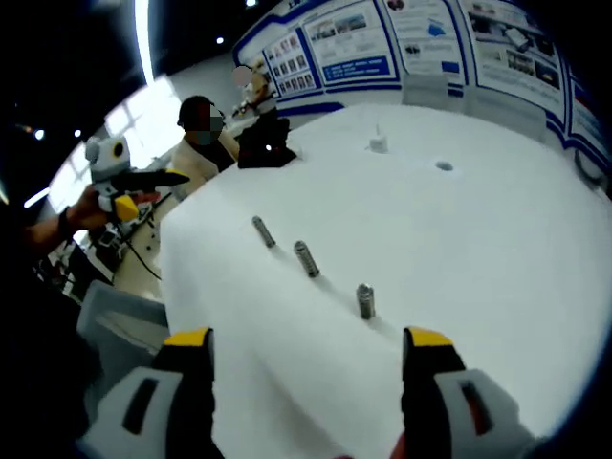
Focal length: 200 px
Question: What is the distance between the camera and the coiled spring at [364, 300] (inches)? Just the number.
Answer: 6.5

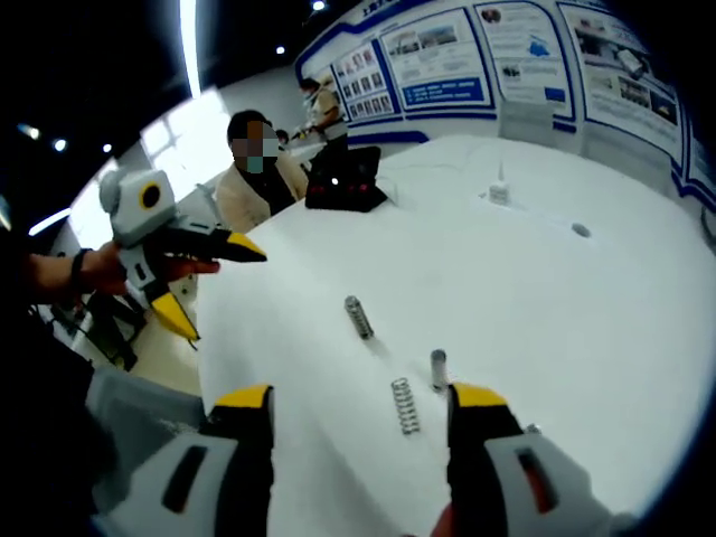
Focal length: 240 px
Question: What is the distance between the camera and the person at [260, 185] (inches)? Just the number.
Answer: 32.7

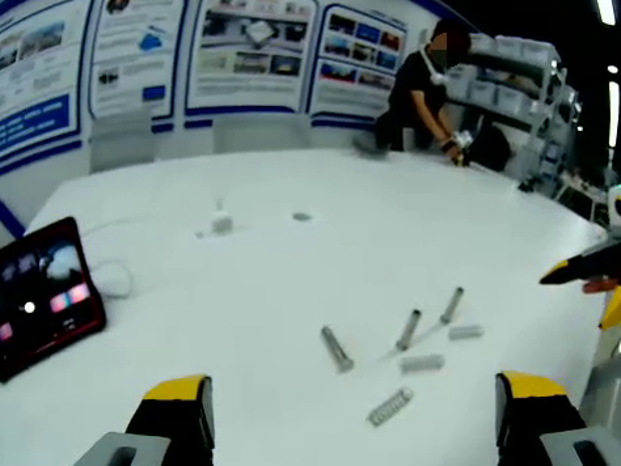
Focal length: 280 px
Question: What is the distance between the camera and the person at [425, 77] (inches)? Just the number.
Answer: 50.3

